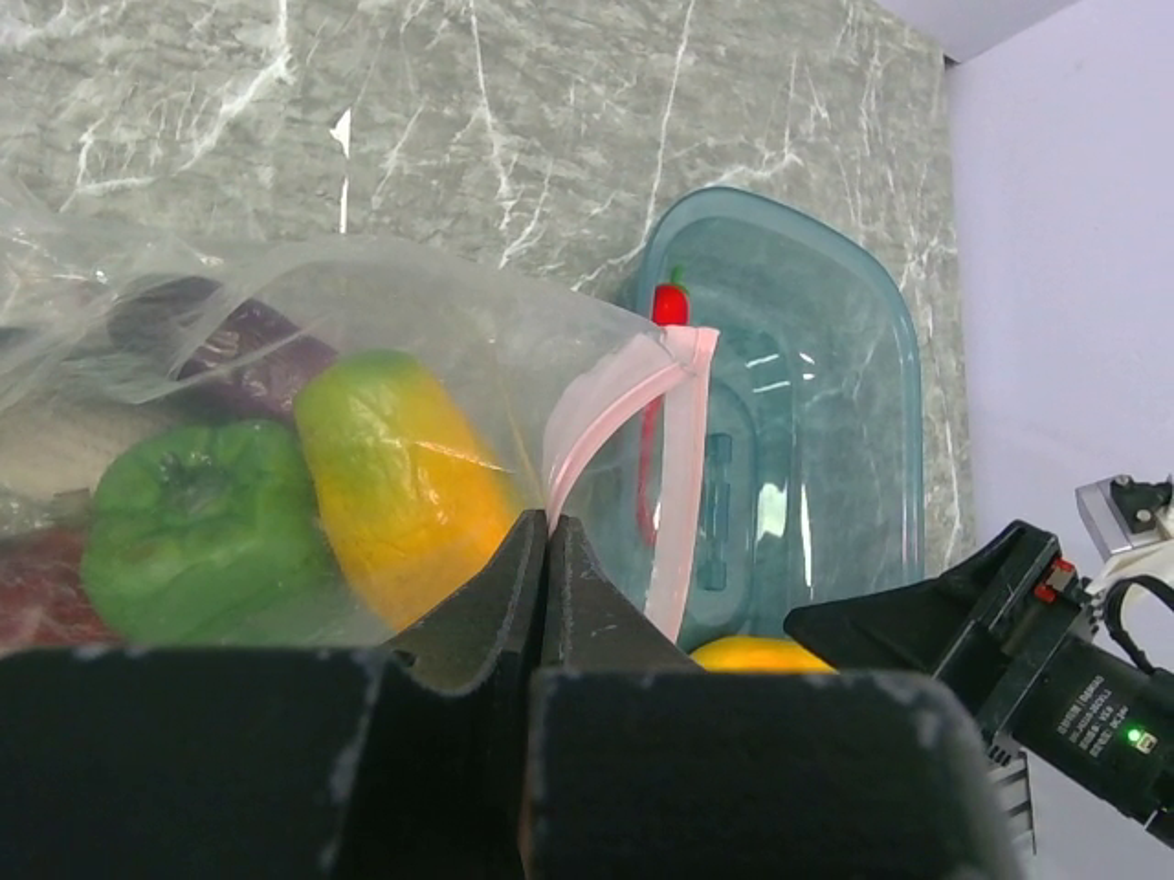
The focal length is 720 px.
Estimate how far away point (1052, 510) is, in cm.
67.6
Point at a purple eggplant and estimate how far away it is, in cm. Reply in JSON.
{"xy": [221, 340], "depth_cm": 30.6}
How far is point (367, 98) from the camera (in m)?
0.375
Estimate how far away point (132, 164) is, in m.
0.311
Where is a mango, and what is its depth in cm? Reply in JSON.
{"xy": [395, 486], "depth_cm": 23.6}
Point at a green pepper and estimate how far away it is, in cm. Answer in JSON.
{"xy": [184, 514], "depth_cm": 25.1}
